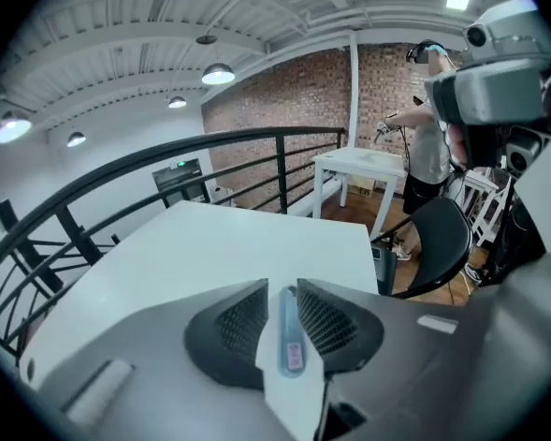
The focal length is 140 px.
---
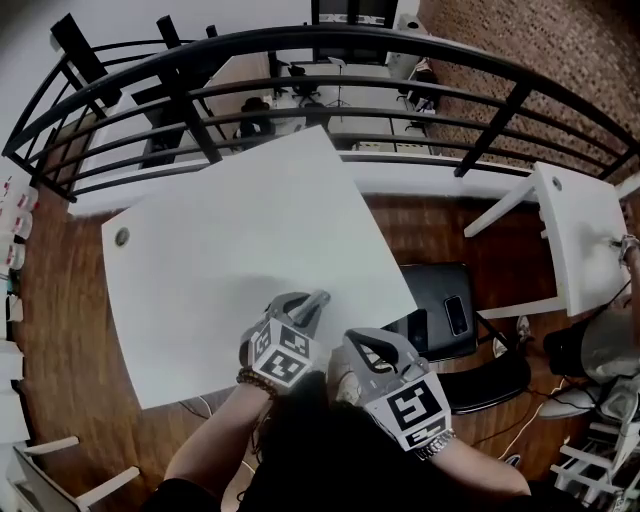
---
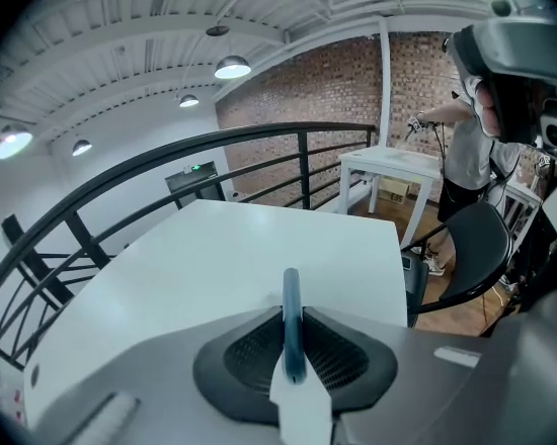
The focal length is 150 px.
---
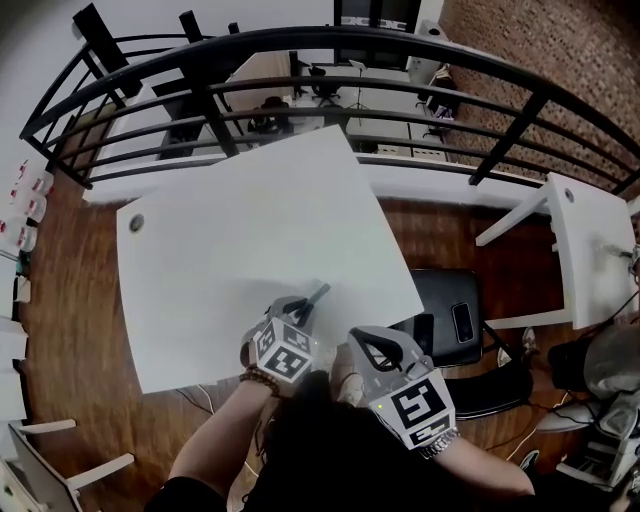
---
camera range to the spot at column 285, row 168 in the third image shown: 11.9 feet
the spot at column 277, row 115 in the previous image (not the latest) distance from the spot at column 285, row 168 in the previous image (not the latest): 4.0 feet
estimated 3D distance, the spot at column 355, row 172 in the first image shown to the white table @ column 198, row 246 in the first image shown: 3.0 feet
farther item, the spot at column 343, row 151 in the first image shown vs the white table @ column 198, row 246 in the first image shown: The spot at column 343, row 151 in the first image shown
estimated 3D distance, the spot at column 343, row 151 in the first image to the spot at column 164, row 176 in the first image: 18.9 feet
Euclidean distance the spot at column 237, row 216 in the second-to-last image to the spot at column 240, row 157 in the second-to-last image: 17.0 feet
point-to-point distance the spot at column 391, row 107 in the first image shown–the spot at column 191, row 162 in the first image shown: 20.4 feet
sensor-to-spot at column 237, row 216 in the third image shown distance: 1.2 feet
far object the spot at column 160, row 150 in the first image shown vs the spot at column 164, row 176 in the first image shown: The spot at column 164, row 176 in the first image shown
